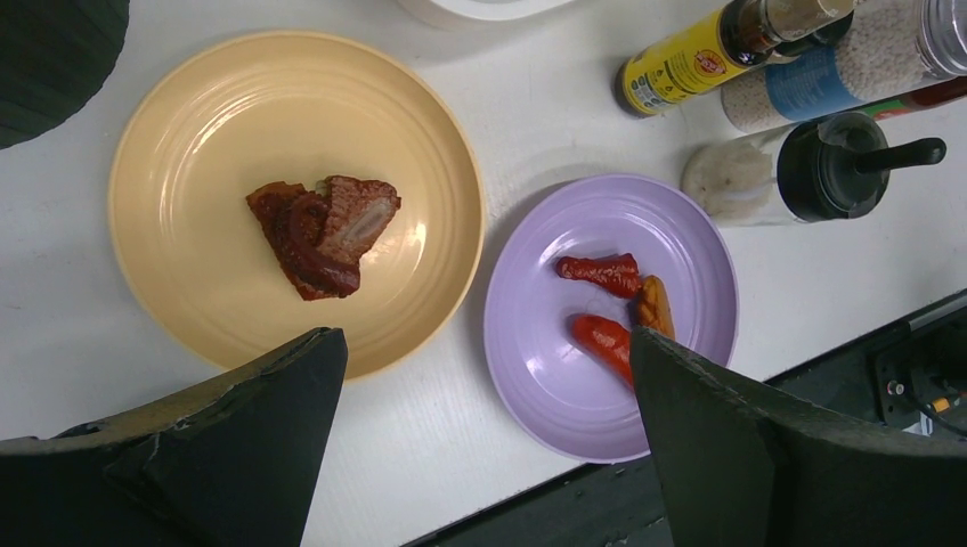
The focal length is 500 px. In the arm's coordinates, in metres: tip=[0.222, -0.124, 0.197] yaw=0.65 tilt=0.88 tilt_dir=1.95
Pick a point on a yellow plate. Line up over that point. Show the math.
Yellow plate: at (293, 107)
Going straight down, the gripper lands at: (404, 298)
Offset right in the picture ~ -0.065 m
Offset up in the picture ~ 0.114 m
Picture right, in the arm's axes = (cos(yaw), sin(yaw)) = (cos(0.65), sin(0.65)) = (0.796, 0.605)
Picture up, in the arm's axes = (-sin(yaw), cos(yaw)) = (-0.605, 0.796)
Move = offset right * picture right + offset up * picture up = -0.065 * (0.796, 0.605) + 0.114 * (-0.605, 0.796) = (-0.121, 0.051) m
New position = tip + move = (0.222, -0.124) + (-0.121, 0.051) = (0.101, -0.073) m
Distance to move = sqrt((-0.121)**2 + 0.051**2) = 0.131 m
Already lined up (within 0.02 m)? 0.131 >= 0.02, so no
